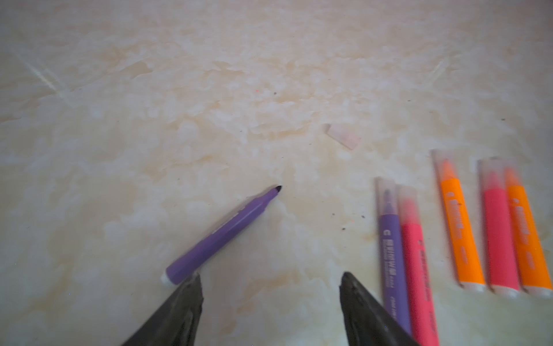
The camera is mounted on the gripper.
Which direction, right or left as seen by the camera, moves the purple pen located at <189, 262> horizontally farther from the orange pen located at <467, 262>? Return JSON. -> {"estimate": "left"}
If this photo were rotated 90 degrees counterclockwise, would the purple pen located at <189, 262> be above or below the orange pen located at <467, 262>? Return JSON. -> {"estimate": "below"}
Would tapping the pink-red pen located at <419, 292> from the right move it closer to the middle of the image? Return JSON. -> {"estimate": "yes"}
